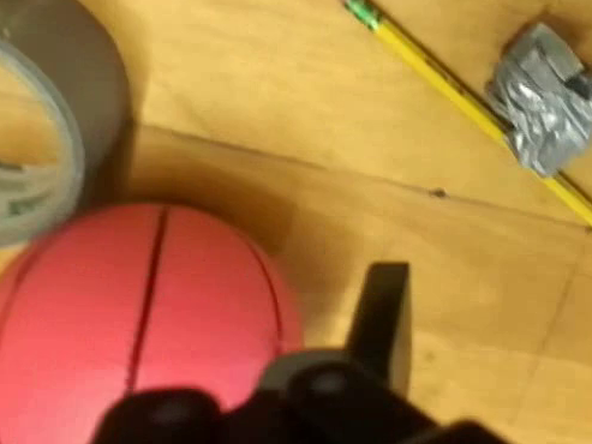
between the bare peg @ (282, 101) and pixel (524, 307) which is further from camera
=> I'd need a view that shows the bare peg, and this one doesn't.
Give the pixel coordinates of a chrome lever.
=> I don't see any chrome lever in this image.
Work out how far pixel (251, 117) is from the pencil @ (455, 89).
=> around 8 centimetres
